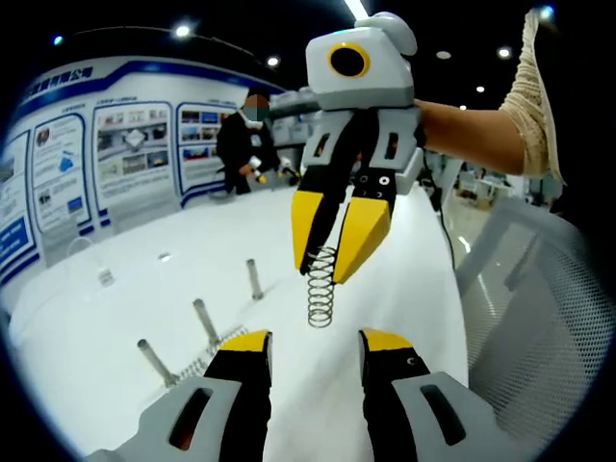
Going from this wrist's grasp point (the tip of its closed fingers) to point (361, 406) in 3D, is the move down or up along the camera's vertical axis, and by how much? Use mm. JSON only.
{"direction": "down", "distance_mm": 81}

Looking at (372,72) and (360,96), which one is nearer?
(372,72)

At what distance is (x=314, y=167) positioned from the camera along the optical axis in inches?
5.07

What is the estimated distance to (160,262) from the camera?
37.8 centimetres

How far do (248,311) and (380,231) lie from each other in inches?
8.29

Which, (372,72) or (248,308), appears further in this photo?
(248,308)

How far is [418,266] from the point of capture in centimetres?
32.9

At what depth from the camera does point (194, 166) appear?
199.9 cm

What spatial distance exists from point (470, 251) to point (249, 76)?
3377 millimetres

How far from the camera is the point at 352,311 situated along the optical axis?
23.9 centimetres

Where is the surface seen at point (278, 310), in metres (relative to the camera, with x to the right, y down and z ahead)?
(-0.041, 0.095, 0.247)

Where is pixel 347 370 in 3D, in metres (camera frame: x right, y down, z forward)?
(0.034, 0.125, 0.159)

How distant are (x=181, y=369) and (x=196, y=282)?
0.182m

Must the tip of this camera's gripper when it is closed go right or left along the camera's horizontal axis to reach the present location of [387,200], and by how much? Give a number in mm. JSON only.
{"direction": "right", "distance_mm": 36}

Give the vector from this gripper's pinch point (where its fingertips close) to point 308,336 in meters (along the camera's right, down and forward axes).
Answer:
(-0.006, 0.051, 0.089)

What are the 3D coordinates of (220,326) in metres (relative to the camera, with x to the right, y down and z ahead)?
(-0.110, 0.110, 0.214)

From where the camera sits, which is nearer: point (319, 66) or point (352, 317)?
point (319, 66)

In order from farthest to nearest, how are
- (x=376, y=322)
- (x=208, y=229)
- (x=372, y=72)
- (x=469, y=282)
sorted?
1. (x=208, y=229)
2. (x=469, y=282)
3. (x=376, y=322)
4. (x=372, y=72)

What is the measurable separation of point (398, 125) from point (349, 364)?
20.5 cm

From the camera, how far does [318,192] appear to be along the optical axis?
0.119 metres

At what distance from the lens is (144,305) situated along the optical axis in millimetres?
232

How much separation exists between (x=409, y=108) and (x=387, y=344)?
153 mm

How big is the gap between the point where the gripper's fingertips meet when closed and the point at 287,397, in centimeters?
8.4

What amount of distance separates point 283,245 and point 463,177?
5024 mm

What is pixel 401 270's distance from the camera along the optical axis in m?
0.320

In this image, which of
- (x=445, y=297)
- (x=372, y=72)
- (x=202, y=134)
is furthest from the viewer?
(x=202, y=134)

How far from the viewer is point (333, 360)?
17.2 centimetres
